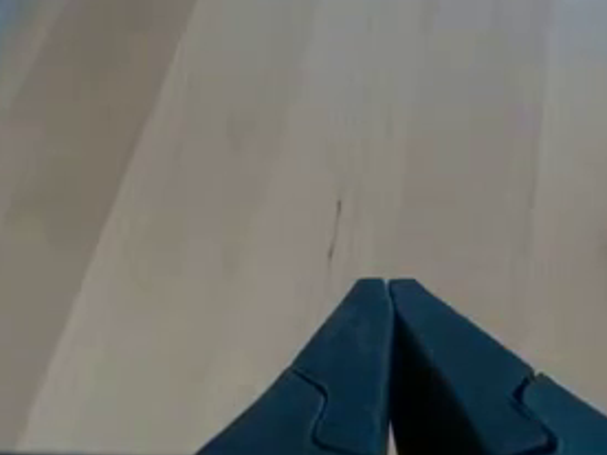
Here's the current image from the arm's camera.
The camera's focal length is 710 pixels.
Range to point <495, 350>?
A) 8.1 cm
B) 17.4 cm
A

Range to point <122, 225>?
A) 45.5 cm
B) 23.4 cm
B

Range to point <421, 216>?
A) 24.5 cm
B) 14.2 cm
A

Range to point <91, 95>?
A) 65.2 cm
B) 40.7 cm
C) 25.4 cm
C

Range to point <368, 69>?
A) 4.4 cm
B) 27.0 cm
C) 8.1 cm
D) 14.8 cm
B

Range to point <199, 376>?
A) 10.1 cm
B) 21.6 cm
B

